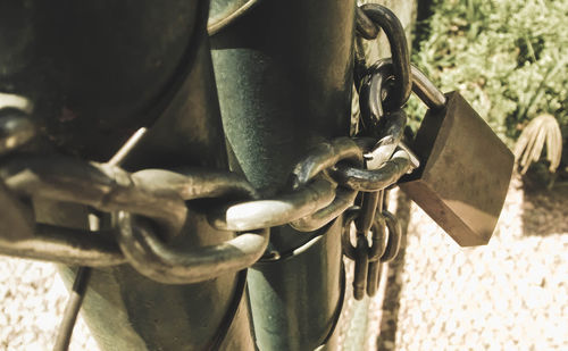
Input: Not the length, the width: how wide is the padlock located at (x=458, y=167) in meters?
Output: 0.046 m.
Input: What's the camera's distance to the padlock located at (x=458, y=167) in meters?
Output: 0.303 m.
